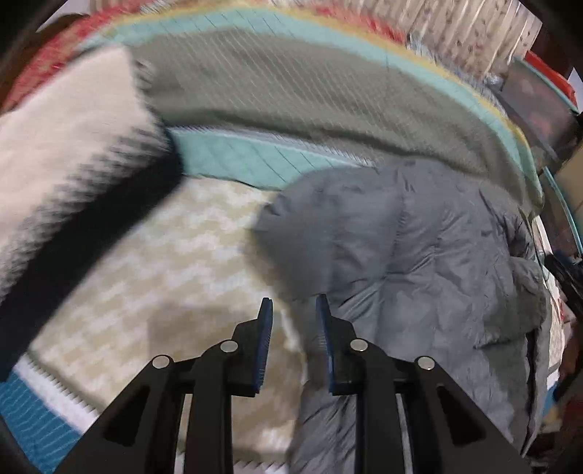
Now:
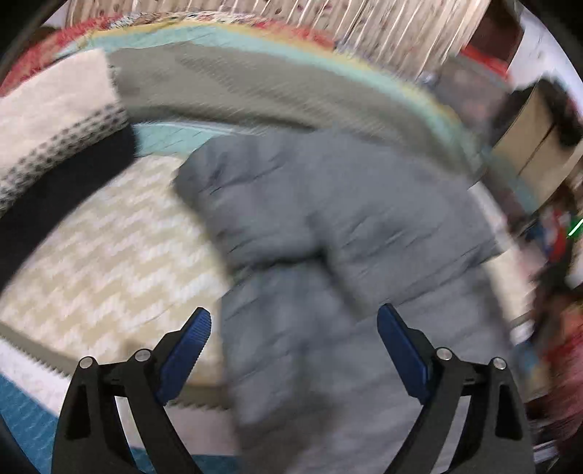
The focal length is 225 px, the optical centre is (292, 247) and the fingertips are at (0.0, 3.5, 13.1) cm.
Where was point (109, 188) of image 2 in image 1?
[155, 221]
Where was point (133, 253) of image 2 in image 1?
[192, 324]
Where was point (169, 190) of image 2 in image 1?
[228, 235]
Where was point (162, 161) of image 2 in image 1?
[216, 188]
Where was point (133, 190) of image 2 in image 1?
[185, 229]
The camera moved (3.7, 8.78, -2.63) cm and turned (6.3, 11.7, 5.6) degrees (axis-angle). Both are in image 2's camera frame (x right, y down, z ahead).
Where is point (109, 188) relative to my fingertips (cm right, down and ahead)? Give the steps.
Match in image 1: (155, 221)
Lens distortion: too large to triangulate
Depth ≈ 20.8 cm
Right of the camera ≈ -23.3 cm
Down from the camera ≈ -7.5 cm
Offset = (right, down, depth) - fingertips = (-23.3, -7.5, 20.8) - (0.0, 3.5, 13.1) = (-23.3, -11.0, 7.7) cm
If I closed now, would that point be between the fingertips? no
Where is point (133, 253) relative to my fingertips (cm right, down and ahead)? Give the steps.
Match in image 1: (192, 324)
Lens distortion: too large to triangulate
Depth ≈ 18.1 cm
Right of the camera ≈ -15.6 cm
Down from the camera ≈ 0.6 cm
Offset = (right, down, depth) - fingertips = (-15.6, 0.6, 18.1) - (0.0, 3.5, 13.1) = (-15.6, -2.9, 5.0) cm
If I closed now, would that point be between the fingertips? no
